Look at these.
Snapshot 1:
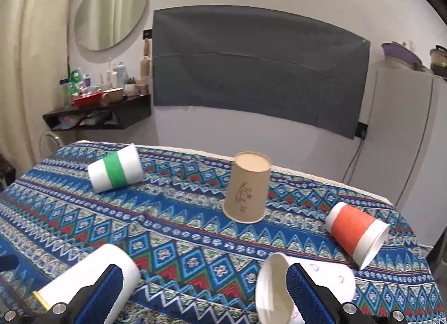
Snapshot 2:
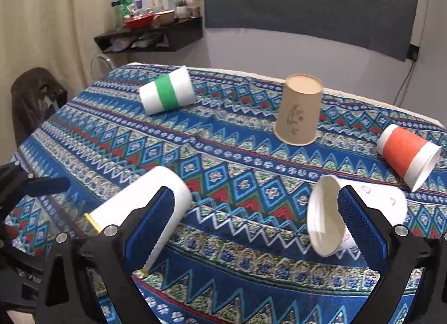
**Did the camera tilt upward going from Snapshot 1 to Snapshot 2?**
No

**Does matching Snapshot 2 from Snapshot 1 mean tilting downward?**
Yes

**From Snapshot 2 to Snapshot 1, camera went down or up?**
Up

